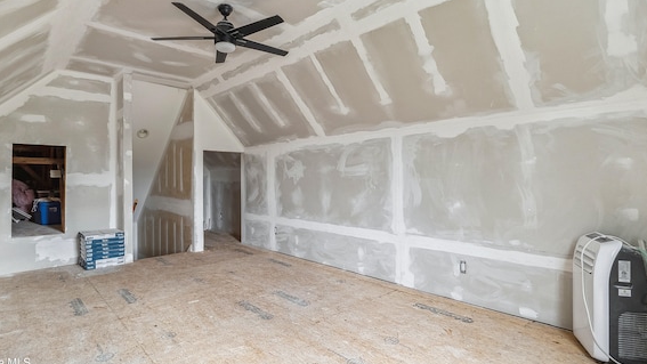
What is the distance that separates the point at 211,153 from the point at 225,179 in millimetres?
892

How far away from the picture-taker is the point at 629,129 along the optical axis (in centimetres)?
276

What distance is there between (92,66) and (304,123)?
306 centimetres

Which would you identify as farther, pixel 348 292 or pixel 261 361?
pixel 348 292

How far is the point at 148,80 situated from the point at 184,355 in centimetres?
439

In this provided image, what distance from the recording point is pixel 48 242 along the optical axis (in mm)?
4649

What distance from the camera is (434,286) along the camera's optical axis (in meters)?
3.88

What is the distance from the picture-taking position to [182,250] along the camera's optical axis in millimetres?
6090

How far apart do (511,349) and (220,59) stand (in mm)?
3710

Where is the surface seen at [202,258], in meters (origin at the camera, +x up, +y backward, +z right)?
(-1.21, -5.33, -1.92)

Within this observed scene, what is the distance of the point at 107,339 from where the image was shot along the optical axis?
268cm

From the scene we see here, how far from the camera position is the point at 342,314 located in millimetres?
3318

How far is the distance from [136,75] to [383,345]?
5.04 m

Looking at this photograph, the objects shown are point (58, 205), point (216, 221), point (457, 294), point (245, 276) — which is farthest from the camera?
point (216, 221)

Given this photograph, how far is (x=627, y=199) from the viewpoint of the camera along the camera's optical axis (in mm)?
2803

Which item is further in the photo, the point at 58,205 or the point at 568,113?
the point at 58,205

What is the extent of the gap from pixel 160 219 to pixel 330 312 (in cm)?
487

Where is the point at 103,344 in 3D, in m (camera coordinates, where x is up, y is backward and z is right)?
(-1.26, -2.60, -1.72)

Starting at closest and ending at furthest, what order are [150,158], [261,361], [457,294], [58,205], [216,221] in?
1. [261,361]
2. [457,294]
3. [58,205]
4. [150,158]
5. [216,221]

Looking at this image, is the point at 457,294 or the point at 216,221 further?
the point at 216,221

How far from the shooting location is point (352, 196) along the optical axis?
4.67m

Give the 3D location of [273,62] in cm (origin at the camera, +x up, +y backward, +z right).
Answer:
(150, -422, -64)

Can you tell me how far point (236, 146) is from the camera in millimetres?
6344
